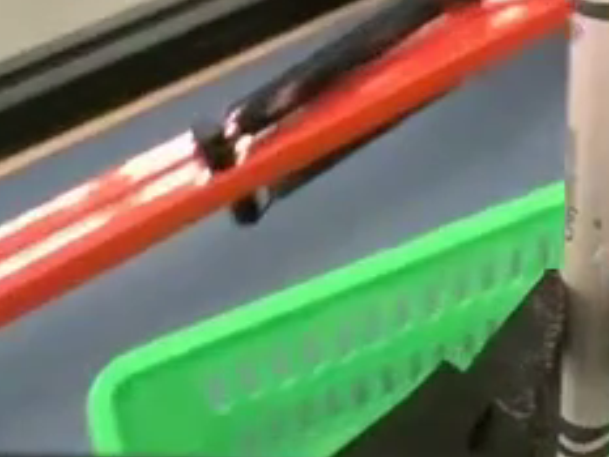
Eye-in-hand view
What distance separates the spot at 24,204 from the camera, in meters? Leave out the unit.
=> 0.270
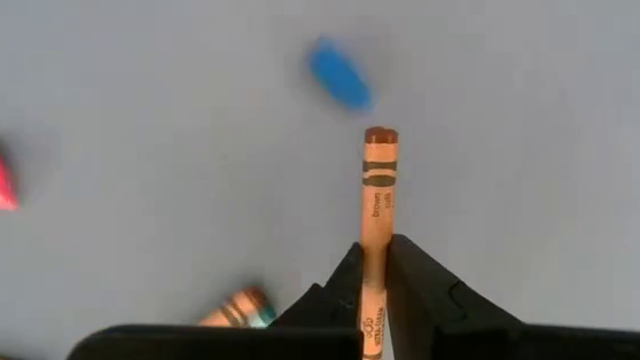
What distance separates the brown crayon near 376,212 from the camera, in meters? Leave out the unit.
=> 0.094
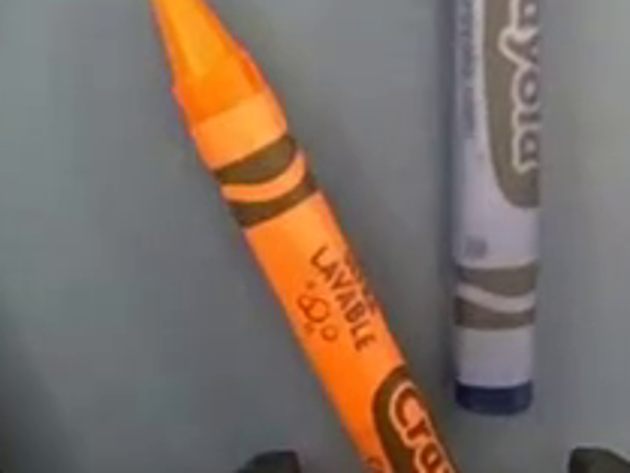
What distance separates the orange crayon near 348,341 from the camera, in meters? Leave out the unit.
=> 0.095
